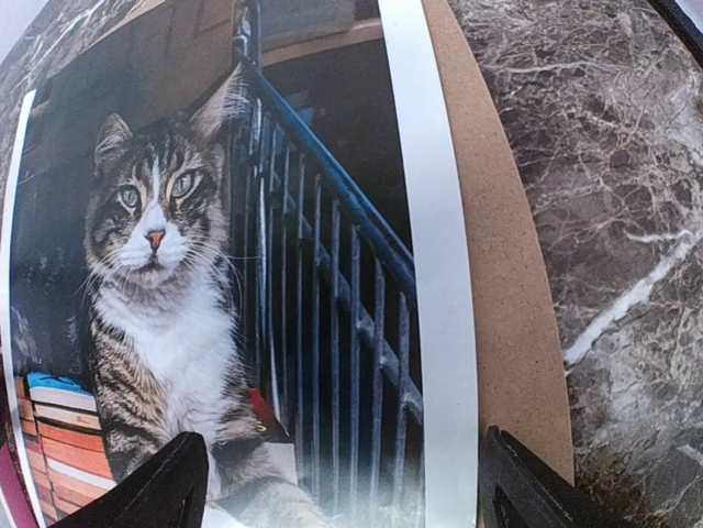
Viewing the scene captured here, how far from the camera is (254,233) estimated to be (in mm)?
128

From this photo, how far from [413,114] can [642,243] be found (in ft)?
0.281

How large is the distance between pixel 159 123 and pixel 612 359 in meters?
0.200

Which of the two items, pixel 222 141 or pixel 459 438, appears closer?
pixel 459 438

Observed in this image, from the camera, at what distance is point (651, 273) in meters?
0.091

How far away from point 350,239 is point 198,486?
0.087 metres

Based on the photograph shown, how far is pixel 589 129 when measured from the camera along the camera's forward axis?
10.1cm

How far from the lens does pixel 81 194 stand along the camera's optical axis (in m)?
0.167

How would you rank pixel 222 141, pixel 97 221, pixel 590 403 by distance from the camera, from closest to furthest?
1. pixel 590 403
2. pixel 222 141
3. pixel 97 221

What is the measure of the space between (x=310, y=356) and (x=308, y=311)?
14mm

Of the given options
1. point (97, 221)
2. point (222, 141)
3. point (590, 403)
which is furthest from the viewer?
point (97, 221)

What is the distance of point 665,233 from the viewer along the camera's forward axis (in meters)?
0.090

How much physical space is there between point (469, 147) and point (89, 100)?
21.4cm

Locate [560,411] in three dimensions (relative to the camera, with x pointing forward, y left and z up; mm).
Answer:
(91, -64, -43)

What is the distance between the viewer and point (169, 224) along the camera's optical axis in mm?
142

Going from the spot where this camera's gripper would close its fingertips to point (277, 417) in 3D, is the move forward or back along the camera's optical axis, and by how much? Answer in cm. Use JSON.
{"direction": "forward", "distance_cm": 2.5}

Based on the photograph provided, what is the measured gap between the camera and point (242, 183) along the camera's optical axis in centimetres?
13.2

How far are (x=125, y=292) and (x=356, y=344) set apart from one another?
0.106 metres

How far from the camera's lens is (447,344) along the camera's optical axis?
0.104 meters

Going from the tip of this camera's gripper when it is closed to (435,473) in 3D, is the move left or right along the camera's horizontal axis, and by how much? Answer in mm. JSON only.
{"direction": "right", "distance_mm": 28}

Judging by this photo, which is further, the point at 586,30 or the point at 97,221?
the point at 97,221

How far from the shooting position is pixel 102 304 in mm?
152

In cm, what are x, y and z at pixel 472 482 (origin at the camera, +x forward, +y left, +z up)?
(9.6, -3.9, -6.6)

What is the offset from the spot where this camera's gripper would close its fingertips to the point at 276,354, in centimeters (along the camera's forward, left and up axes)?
(2.7, 2.2, 2.2)

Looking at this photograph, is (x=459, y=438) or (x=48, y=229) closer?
(x=459, y=438)

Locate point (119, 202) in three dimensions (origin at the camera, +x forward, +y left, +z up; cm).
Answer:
(15.4, 10.5, 2.9)

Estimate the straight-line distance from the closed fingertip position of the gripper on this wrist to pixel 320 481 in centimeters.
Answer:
2.8
